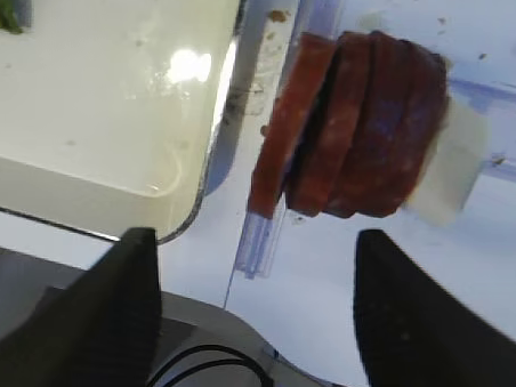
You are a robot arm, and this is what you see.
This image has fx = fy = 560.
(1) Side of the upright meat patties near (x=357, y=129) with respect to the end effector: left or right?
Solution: Right
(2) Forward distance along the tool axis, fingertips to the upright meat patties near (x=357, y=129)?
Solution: About 5.3 centimeters
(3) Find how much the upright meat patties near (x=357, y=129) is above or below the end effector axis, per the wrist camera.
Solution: Up 1.1 centimeters
